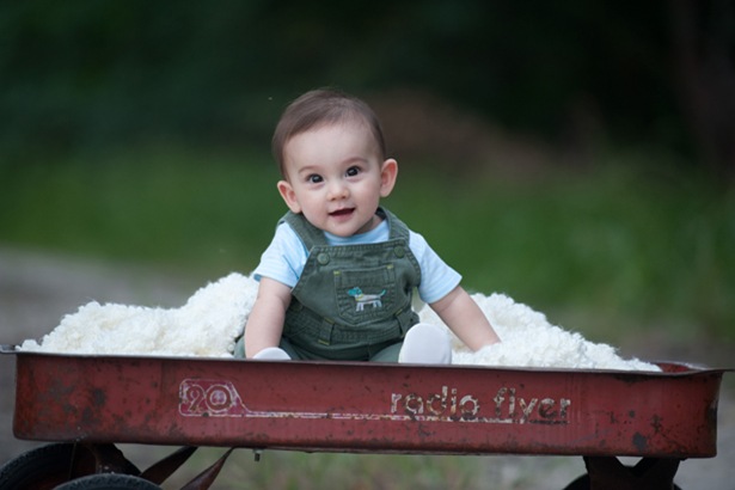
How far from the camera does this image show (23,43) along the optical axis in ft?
104

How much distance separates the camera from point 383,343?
270 inches

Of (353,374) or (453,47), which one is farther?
(453,47)

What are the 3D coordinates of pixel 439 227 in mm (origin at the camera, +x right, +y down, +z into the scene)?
(568, -137, 20031)

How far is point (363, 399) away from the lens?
554 centimetres

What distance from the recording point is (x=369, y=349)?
6824 millimetres

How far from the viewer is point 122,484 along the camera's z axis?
5.61m

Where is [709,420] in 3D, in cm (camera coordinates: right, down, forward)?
(78, 40, 580)

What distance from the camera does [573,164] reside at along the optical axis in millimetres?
24453

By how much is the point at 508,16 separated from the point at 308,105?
21307 millimetres

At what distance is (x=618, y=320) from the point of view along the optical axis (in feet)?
45.8

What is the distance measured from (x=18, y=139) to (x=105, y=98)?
130 centimetres

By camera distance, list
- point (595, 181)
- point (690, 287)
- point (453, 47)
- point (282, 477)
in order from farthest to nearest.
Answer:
point (453, 47) → point (595, 181) → point (690, 287) → point (282, 477)

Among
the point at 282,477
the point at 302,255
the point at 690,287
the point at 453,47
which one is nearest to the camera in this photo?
the point at 302,255

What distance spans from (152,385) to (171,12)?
25552 millimetres

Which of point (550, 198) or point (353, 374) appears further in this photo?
point (550, 198)

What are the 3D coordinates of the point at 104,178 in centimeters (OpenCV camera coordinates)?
(-289, -73, 2781)

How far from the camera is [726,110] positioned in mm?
19719

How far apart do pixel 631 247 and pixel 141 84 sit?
657 inches

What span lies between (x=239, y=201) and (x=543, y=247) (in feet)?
22.2

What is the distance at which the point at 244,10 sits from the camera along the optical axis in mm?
30141

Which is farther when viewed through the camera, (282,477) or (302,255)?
(282,477)

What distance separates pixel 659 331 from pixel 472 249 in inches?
192
